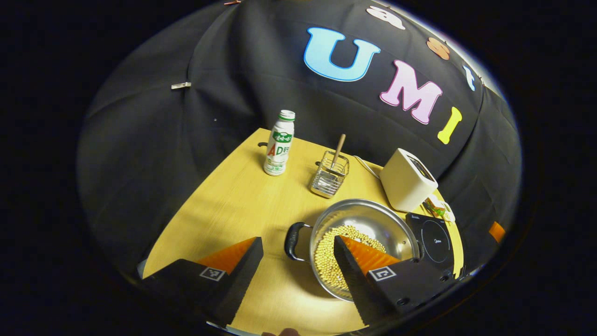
Which is the closer of the two, the spot at pixel (263, 191) or the spot at pixel (292, 169)?
spot at pixel (263, 191)

Is the gap between the camera and the spot at pixel (332, 83) smaller than 40 centimetres? Answer yes or no.
no

Measure the straight-line distance from the spot at pixel (301, 92) to the spot at pixel (292, 169). In cm, please.
40.9

Which one's nearer, the spot at pixel (258, 200) or the spot at pixel (217, 207)?
spot at pixel (217, 207)

Looking at this photo, what's the depth of the spot at pixel (301, 92)? In cm, please.
58.0

Where along the depth axis is the spot at pixel (259, 156), counting from the camera? In cm, please.
48.6

What's the as-the-crow-flies distance from the spot at pixel (263, 191) to the spot at pixel (217, 207)? In cm, please.
12.7

Calculate the distance from the spot at pixel (332, 83) to the spot at pixel (259, 156). In cm, please.
48.0

